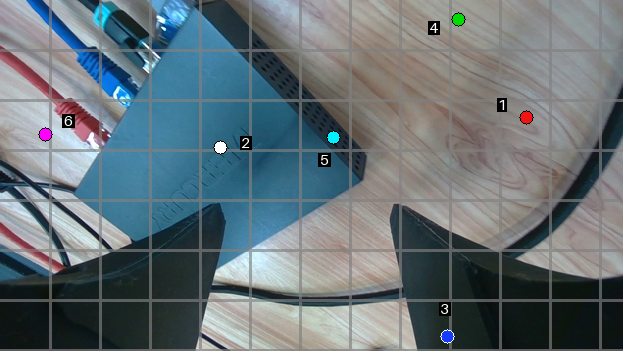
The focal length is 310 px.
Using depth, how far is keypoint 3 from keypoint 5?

0.090 m.

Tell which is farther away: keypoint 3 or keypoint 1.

Keypoint 1.

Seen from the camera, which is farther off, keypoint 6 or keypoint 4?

Keypoint 6.

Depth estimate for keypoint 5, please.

0.146 m.

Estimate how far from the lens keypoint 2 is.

0.153 m.

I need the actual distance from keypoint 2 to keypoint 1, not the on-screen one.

0.140 m.

